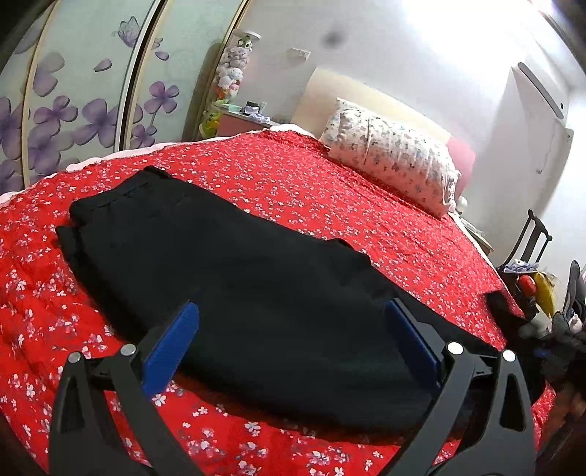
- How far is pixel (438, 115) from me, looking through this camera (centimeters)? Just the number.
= 133.0
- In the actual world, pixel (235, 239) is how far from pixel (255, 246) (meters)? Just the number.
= 0.023
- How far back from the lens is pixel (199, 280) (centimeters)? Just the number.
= 18.4
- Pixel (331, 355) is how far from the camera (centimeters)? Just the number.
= 17.2
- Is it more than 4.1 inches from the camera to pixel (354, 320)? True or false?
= true
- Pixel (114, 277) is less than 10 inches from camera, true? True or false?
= true
